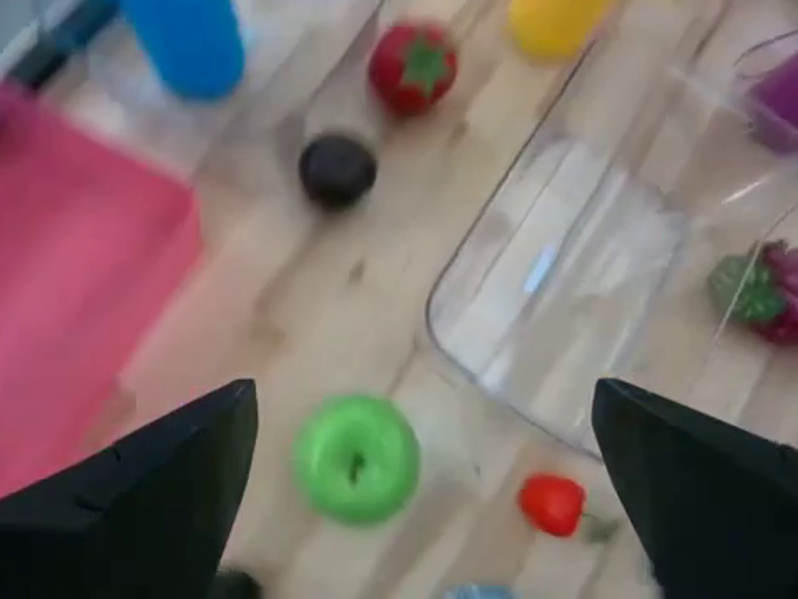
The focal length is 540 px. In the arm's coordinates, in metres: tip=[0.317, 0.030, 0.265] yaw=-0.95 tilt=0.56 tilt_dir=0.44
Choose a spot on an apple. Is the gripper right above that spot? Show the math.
Apple: pixel (354, 458)
Where the gripper would land: (359, 410)
Offset right in the image ≈ -0.003 m
Offset up in the image ≈ -0.027 m
Image right, in the arm's axes = (cos(yaw), sin(yaw)) = (cos(-0.95), sin(-0.95)) = (0.582, -0.813)
Image up, in the arm's axes = (-sin(yaw), cos(yaw)) = (0.813, 0.582)
Move = offset right × image right + offset up × image up = -0.003 × (0.582, -0.813) + (-0.027) × (0.813, 0.582) = (-0.024, -0.013) m
New position = tip + move = (0.317, 0.030) + (-0.024, -0.013) = (0.293, 0.017) m
Distance to move = √((-0.024)² + (-0.013)²) = 0.027 m
Lined up (within 0.02 m)? 0.027 ≥ 0.02, so no
